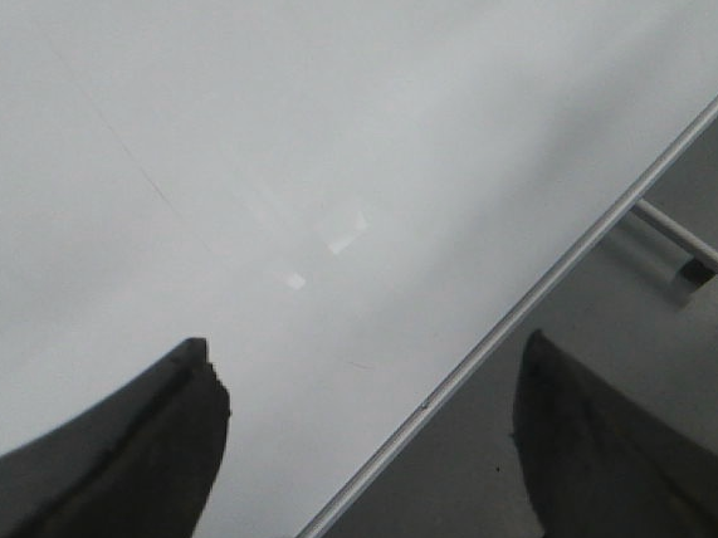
Of the pair the surface at (x=164, y=302) and the surface at (x=528, y=143), the one farther out is the surface at (x=528, y=143).
Relative to the camera, the surface at (x=557, y=47) is deeper than the surface at (x=169, y=270) by 0.09 meters.
Weighing the surface at (x=73, y=120) against the surface at (x=229, y=151) for camera distance, the nearer is the surface at (x=73, y=120).
The range from the camera to the surface at (x=667, y=153) is 0.50 meters.
Going straight from the surface at (x=229, y=151) to the surface at (x=73, y=120) covers 0.07 meters.
